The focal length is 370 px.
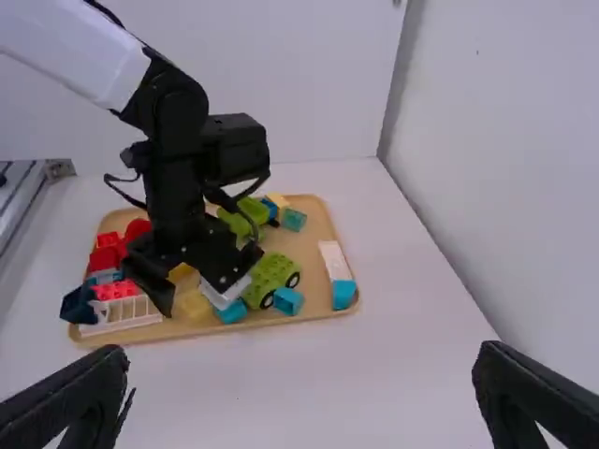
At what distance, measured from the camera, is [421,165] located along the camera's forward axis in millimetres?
691

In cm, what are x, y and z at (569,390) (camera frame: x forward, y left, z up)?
(6.6, -4.9, -2.9)

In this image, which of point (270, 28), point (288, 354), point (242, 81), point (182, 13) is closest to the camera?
point (288, 354)

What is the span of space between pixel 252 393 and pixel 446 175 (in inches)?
17.87

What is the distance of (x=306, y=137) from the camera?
0.761 meters

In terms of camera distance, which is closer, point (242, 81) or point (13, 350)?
point (13, 350)

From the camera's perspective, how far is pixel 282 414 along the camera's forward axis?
0.397 metres

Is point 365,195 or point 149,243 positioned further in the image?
point 365,195

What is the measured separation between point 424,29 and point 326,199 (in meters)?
0.345

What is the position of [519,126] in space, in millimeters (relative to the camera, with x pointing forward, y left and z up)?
(454, -273, 128)

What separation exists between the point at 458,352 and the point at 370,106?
496 millimetres

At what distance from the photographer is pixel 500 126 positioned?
1.598ft

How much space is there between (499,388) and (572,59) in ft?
1.429

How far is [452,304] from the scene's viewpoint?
1.724ft

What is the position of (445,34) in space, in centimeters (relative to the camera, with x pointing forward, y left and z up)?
(58.1, -23.2, 31.1)

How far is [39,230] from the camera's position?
59.0cm

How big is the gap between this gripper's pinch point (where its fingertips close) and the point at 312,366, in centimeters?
37.1

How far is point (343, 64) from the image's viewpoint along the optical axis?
0.678 metres

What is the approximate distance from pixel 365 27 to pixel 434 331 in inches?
20.49

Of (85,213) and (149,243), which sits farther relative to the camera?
(85,213)

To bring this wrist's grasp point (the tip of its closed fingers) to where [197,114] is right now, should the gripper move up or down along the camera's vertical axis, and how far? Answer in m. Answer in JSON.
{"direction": "up", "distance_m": 0.132}

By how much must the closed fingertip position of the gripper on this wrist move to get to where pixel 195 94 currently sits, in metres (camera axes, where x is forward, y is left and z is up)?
(0.205, 0.087, 0.146)

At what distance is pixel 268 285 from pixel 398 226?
277 mm

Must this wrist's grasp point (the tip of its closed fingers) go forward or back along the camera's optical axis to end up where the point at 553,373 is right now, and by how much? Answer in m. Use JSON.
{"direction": "back", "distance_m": 0.023}

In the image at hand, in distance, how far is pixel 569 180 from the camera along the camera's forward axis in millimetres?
395

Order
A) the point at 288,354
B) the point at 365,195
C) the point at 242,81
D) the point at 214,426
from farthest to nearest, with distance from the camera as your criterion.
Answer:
the point at 365,195 > the point at 242,81 > the point at 288,354 > the point at 214,426

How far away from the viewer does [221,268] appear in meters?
0.384
